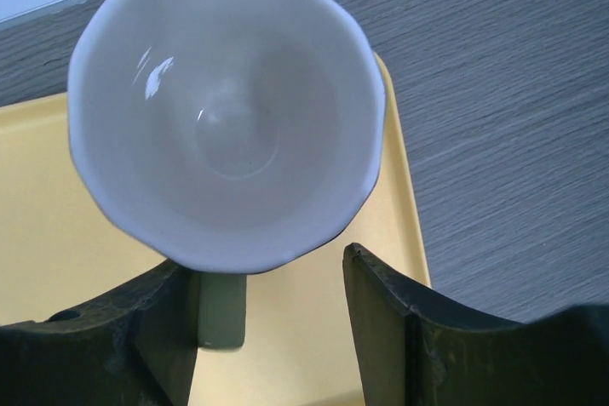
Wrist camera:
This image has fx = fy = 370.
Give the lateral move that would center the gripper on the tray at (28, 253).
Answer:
It's 0.137 m to the left.
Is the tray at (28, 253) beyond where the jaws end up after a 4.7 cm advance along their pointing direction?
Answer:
No.
